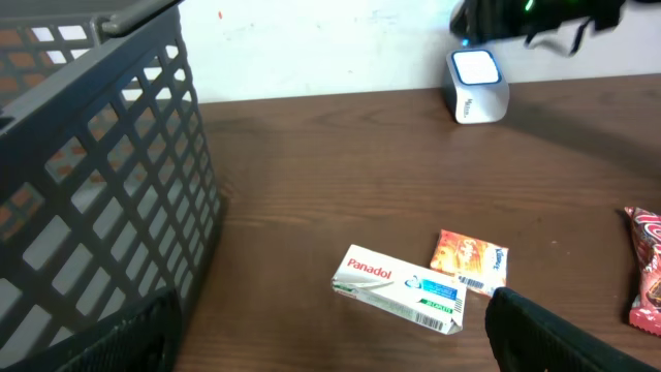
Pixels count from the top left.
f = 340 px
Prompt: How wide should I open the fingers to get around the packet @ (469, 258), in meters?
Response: 0.074 meters

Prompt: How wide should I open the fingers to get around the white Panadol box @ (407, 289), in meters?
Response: 0.053 meters

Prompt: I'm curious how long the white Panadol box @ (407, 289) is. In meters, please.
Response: 0.126 meters

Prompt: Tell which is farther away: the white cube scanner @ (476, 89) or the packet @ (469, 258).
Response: the white cube scanner

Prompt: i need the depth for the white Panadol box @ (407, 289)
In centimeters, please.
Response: 33.2 centimeters

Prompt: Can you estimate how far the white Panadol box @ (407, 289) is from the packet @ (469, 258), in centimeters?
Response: 7.6 centimeters

